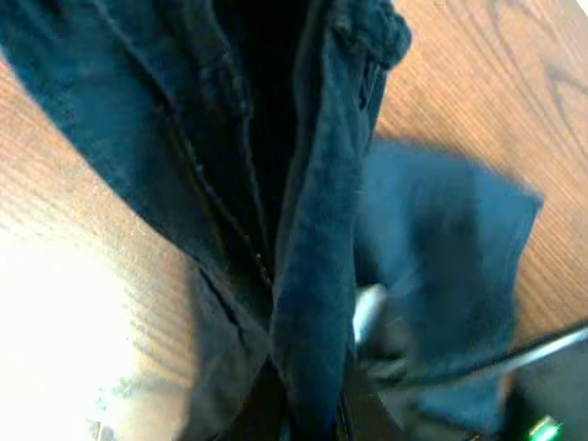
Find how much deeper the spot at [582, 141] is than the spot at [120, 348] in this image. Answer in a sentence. With the spot at [120, 348] set to zero depth, the spot at [582, 141] sits at 0.175 metres.
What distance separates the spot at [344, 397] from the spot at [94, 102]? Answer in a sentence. The segment joining the spot at [344, 397] and the spot at [94, 102] has a length of 0.243 metres.
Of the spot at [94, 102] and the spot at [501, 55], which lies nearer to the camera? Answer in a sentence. Between the spot at [501, 55] and the spot at [94, 102], the nearer to the camera turns out to be the spot at [94, 102].
